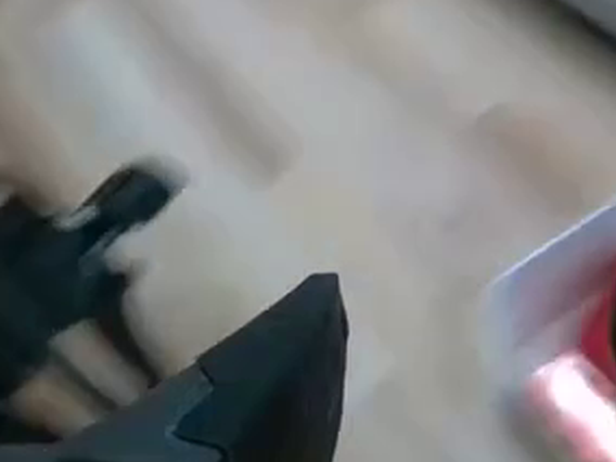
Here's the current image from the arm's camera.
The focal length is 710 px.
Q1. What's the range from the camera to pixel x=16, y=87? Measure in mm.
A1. 559mm

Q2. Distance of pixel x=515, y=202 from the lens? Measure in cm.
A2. 39.7cm

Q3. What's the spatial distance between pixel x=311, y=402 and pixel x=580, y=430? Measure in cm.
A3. 25.1cm

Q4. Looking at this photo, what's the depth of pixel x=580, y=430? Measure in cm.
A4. 29.8cm

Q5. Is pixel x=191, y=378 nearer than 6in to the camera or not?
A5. yes

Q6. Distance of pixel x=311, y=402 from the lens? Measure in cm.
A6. 8.7cm

